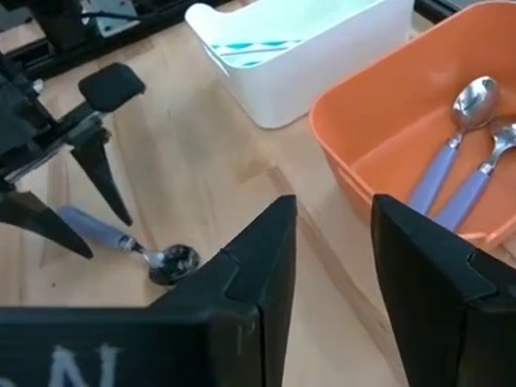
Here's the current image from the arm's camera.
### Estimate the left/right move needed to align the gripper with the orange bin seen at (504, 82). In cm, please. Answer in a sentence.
The horizontal offset in the image from the tool tip to the orange bin seen at (504, 82) is 16 centimeters to the right.

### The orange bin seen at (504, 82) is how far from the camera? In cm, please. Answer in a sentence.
In this image, the depth of the orange bin seen at (504, 82) is roughly 37 centimeters.

